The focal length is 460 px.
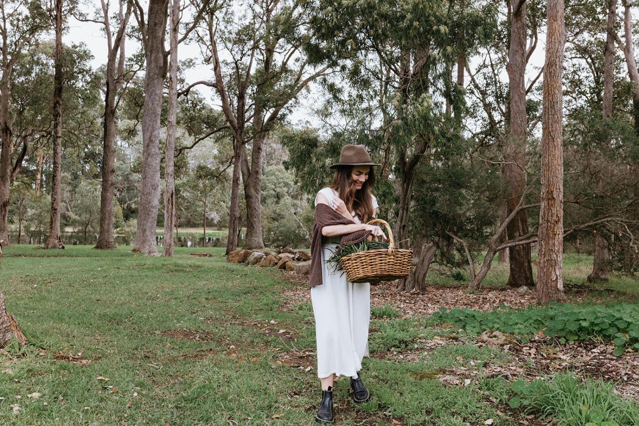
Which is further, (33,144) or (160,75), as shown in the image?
(33,144)

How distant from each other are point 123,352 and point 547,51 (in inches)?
313

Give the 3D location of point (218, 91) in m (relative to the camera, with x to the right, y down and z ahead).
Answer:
(-4.75, -5.72, 21.81)

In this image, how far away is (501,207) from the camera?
39.5 feet

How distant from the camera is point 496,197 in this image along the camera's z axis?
11.6 metres

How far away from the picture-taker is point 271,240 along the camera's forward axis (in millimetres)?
34375

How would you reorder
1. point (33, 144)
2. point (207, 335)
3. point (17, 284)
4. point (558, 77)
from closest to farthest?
point (207, 335) → point (558, 77) → point (17, 284) → point (33, 144)

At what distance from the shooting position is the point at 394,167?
11734 mm

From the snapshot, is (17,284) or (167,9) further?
(167,9)

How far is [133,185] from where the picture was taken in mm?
46844

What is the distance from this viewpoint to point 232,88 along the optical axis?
22.2 metres

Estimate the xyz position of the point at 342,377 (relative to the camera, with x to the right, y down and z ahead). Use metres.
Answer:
(0.23, 1.62, 4.57)

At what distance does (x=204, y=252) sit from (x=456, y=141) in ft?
54.3

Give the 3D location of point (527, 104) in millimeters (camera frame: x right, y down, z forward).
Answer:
(8353, -4373, 18562)

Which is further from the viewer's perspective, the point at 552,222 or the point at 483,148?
the point at 483,148

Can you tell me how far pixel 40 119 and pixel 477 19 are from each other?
24.4 metres

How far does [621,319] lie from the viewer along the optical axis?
18.0ft

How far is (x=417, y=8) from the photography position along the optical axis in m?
9.69

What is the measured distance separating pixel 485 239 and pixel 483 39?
493cm

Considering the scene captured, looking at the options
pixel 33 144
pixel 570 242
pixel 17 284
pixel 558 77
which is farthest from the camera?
pixel 33 144

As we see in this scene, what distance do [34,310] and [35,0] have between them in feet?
68.8

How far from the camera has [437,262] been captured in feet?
43.0

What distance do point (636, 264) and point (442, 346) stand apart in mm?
7031
